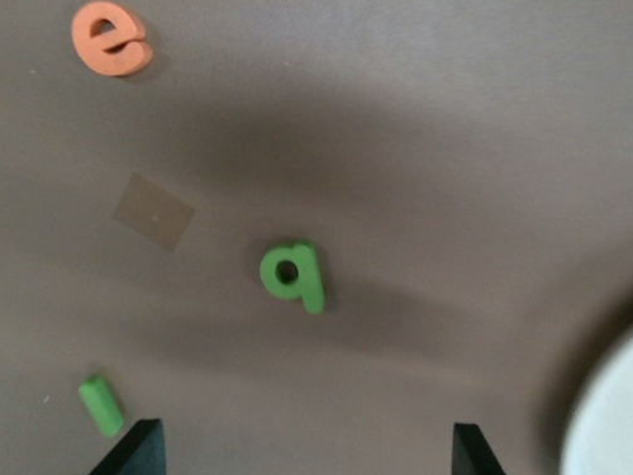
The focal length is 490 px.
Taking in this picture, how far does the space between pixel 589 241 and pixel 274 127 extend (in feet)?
0.471

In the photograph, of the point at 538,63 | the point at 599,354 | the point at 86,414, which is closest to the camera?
the point at 538,63

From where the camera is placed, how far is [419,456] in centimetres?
24.8

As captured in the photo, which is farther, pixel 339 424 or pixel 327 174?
pixel 339 424

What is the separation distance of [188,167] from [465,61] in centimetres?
12.0

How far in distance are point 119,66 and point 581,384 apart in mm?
247

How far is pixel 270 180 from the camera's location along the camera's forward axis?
0.684ft

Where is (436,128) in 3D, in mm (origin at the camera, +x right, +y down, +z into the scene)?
(48, -44, 197)

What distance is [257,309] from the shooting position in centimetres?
22.8

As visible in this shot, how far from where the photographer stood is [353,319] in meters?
0.226

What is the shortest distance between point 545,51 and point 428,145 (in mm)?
56

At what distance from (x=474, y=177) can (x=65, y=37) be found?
17.1cm

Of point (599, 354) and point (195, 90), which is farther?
point (599, 354)

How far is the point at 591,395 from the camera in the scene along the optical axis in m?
0.202

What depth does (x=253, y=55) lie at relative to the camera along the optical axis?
19.4 centimetres

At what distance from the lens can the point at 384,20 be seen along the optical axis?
0.611ft

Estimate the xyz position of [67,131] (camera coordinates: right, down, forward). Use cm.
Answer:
(-10.2, -4.4, 20.8)

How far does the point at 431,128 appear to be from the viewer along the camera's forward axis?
0.197 meters

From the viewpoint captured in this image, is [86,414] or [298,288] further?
[86,414]

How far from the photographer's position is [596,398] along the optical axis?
0.677ft

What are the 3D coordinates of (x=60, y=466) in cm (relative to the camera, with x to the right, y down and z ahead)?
(-13.8, 12.3, 26.5)

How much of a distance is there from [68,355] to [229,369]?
7.9 centimetres

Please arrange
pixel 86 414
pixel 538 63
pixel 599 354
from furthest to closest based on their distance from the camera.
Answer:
pixel 86 414 → pixel 599 354 → pixel 538 63
